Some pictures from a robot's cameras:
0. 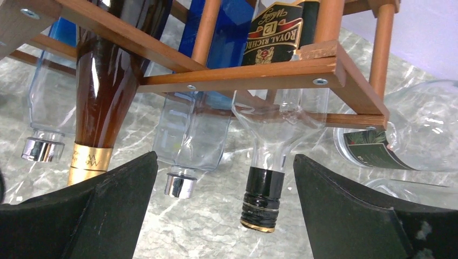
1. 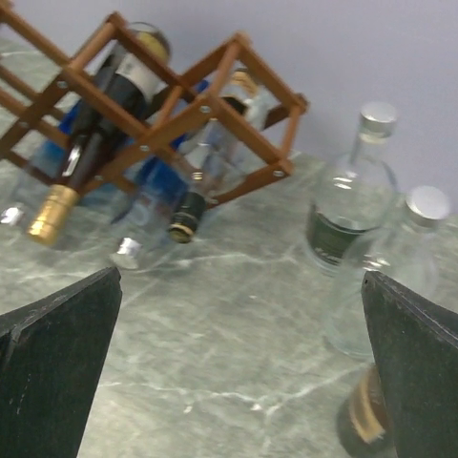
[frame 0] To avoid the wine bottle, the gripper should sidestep left.
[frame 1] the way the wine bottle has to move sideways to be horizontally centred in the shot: right.
